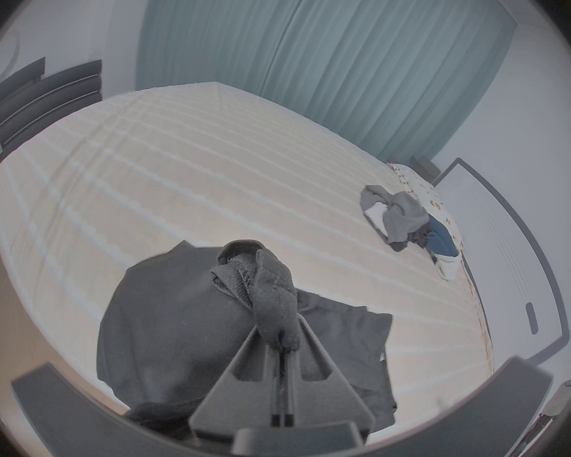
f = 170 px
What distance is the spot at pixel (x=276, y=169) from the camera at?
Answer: 43.6 centimeters
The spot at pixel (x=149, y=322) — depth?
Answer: 12.5 centimeters
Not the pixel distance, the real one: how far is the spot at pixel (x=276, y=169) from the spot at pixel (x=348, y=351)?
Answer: 42.5 centimeters
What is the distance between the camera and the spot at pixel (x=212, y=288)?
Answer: 16.4 centimeters
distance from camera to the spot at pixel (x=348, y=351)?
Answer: 20.3 centimeters
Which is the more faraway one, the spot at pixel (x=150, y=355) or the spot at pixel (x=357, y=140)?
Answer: the spot at pixel (x=357, y=140)
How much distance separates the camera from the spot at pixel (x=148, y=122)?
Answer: 35.7 centimeters
